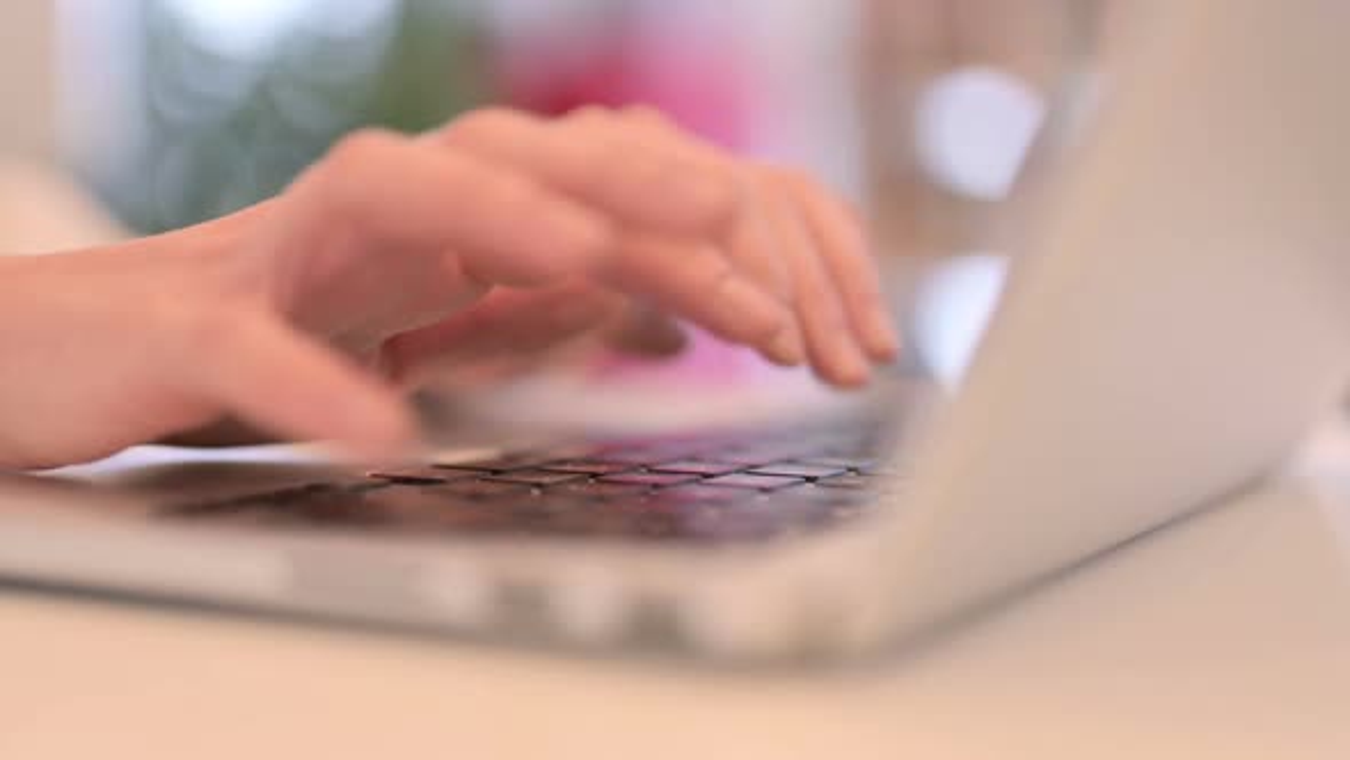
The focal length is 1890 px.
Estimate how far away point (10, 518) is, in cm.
31.5
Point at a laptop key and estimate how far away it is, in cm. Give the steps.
Pixel: (419, 475)
Edge pixels: (367, 475), (472, 475)
Span in pixels = 472 − 367 = 105 px
Actual span ≈ 2.1 cm
Depth = focal length × actual span ÷ span in pixels = 1890 × 2.1 ÷ 105 = 37.8 cm
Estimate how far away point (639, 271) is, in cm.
37.3
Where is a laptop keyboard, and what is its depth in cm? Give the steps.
Pixel: (600, 491)
Edge pixels: (168, 511), (882, 470)
Span in pixels = √((882 − 168)² + (511 − 470)²) = 715 px
Actual span ≈ 13.5 cm
Depth = focal length × actual span ÷ span in pixels = 1890 × 13.5 ÷ 715 = 35.7 cm
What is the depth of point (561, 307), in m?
0.49
